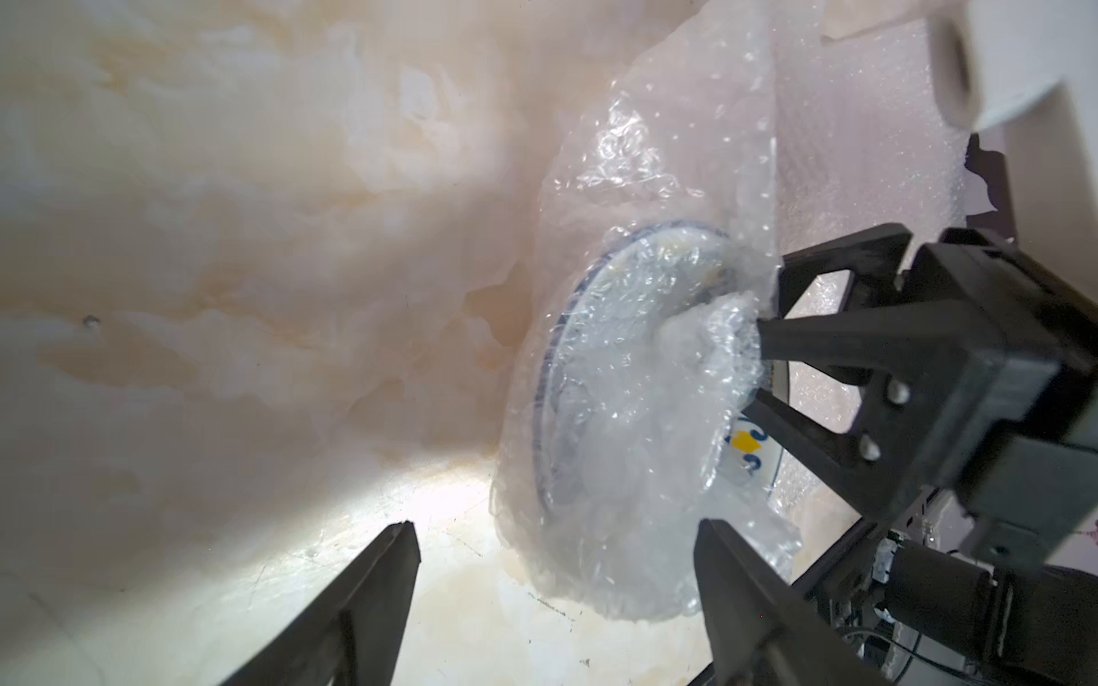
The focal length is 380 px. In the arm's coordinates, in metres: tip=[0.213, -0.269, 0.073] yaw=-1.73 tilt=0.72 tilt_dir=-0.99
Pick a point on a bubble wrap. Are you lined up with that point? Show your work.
Bubble wrap: pixel (638, 367)
Where the gripper would land if it went straight down: (464, 472)
Gap right in the picture ≈ 0.037 m
Gap up in the picture ≈ 0.040 m
Picture right, in the arm's axes = (cos(yaw), sin(yaw)) = (cos(-1.73), sin(-1.73)) = (-0.159, -0.987)
Picture up, in the arm's axes = (-sin(yaw), cos(yaw)) = (0.987, -0.159)
Move = gap right × picture right + gap up × picture up = 0.037 × (-0.159, -0.987) + 0.040 × (0.987, -0.159) = (0.034, -0.043) m
Goal = tip + move = (0.213, -0.269) + (0.034, -0.043) = (0.247, -0.312) m
Distance to move = √(0.034² + (-0.043)²) = 0.055 m
Lined up (within 0.02 m)? 0.055 ≥ 0.02, so no
